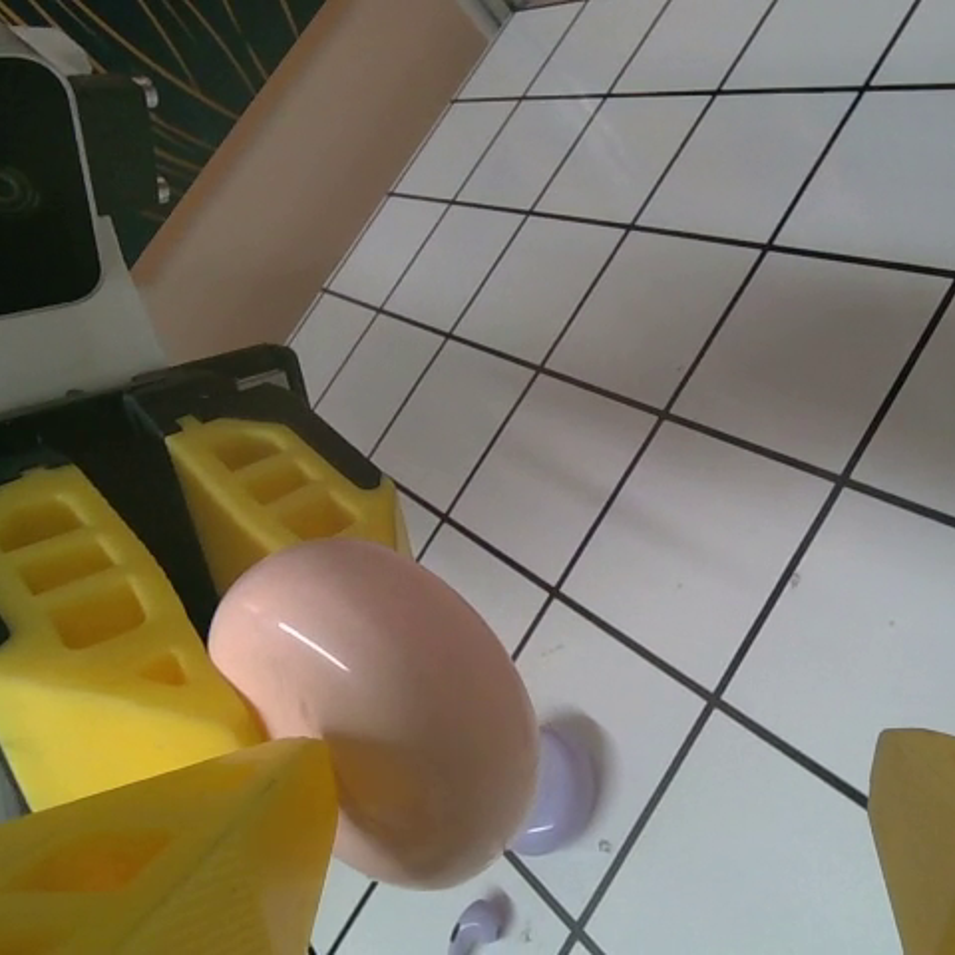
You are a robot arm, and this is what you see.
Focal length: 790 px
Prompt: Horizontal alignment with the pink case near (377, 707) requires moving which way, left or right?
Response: left

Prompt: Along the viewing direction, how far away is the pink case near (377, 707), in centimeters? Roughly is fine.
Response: 9

